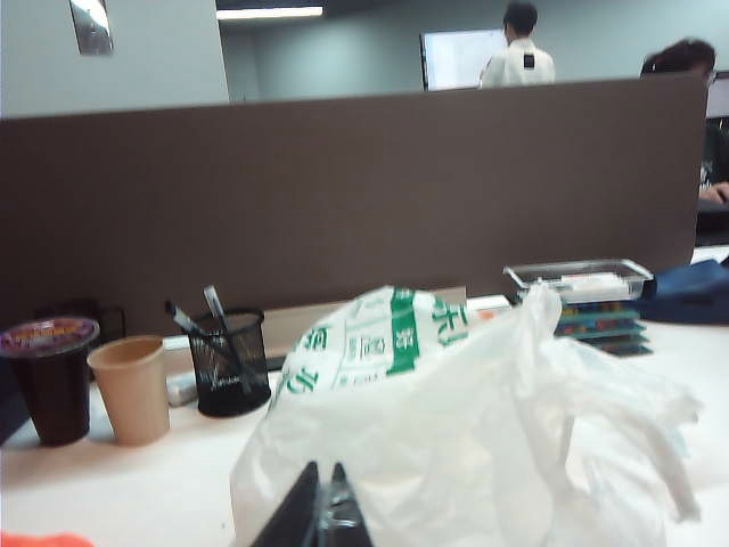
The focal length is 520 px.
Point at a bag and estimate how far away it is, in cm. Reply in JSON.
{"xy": [447, 409], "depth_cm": 33.4}
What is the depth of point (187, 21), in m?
2.19
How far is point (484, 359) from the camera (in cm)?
34.6
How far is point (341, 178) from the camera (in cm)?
74.7
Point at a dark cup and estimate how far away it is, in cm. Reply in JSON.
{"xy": [234, 388], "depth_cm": 58.2}
